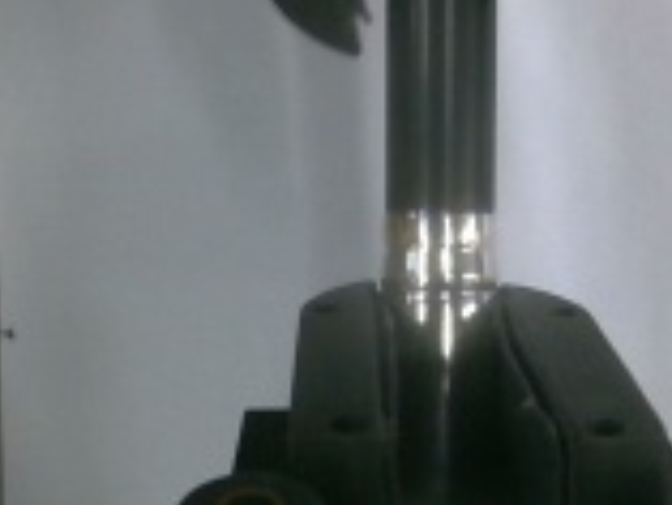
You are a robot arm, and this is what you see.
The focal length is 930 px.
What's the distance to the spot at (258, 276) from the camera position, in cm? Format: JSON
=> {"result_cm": 17}
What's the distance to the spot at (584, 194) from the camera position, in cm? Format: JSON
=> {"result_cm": 16}
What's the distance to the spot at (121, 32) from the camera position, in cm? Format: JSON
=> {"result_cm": 18}
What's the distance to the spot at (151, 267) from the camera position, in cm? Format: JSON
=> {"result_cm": 17}
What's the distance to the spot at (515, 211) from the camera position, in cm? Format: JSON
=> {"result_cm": 16}
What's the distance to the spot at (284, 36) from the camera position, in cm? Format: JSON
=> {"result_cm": 17}
